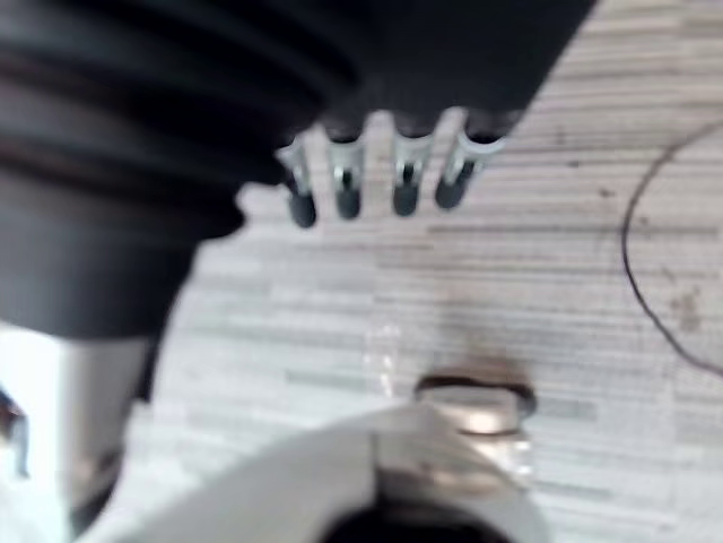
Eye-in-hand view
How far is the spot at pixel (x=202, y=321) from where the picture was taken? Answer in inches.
28 inches, roughly.
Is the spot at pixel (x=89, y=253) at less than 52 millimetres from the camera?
no
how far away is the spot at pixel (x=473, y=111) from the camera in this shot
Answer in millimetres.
74 millimetres, roughly.
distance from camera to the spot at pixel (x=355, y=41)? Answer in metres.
Maybe 0.06 metres.
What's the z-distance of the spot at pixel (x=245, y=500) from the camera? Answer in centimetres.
The spot at pixel (x=245, y=500) sits about 20 centimetres away.
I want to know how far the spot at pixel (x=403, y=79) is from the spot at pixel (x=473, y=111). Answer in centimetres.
About 2 centimetres, straight-line.
